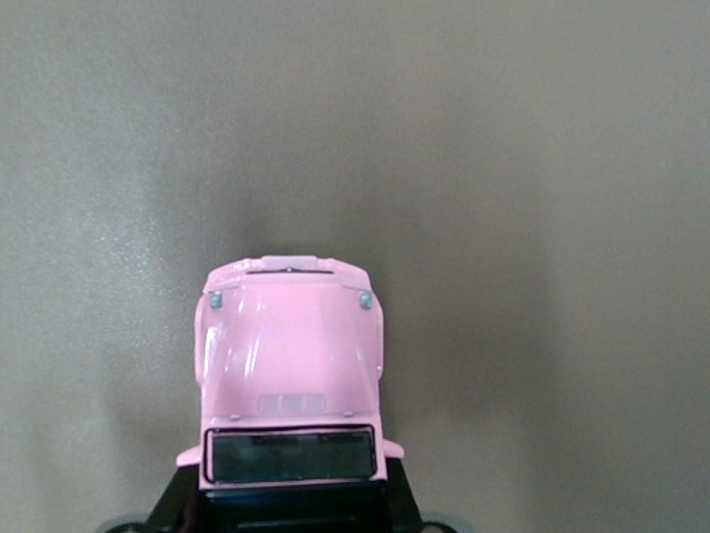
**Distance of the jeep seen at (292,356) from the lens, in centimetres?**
14.1cm

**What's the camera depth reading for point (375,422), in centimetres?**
14.1cm

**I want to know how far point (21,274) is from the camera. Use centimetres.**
16.7cm

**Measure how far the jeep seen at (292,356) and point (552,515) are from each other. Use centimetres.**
12.6cm

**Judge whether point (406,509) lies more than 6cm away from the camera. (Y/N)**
Y

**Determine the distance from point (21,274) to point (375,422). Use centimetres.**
12.0cm

